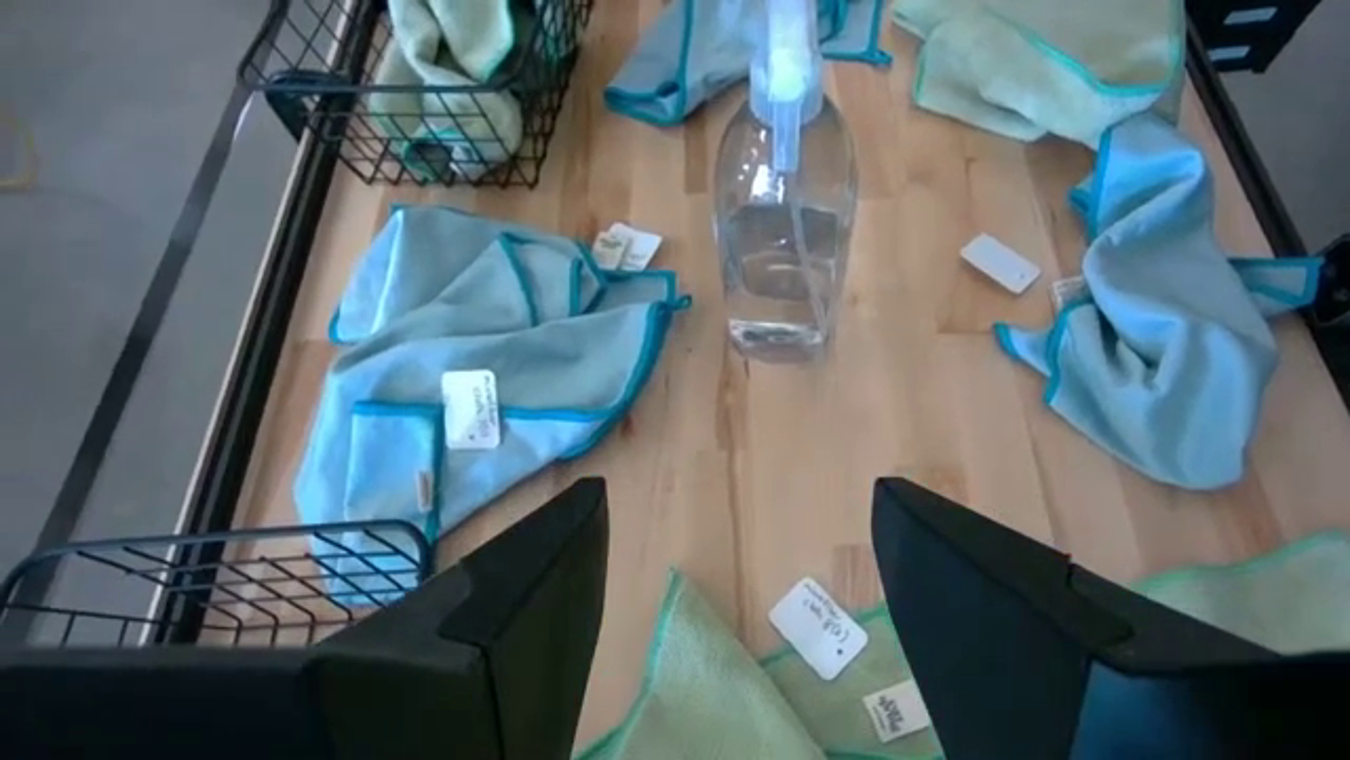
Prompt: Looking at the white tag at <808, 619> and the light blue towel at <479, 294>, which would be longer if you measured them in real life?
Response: The light blue towel.

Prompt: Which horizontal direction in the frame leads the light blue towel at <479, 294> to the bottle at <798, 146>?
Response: Right.

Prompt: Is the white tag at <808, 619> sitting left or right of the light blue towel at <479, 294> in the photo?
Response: Right.

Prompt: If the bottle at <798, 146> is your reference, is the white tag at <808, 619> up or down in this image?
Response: Down.

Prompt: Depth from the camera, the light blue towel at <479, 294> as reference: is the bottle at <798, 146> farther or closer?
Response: Closer.

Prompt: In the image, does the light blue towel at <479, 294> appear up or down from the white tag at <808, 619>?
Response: Up.

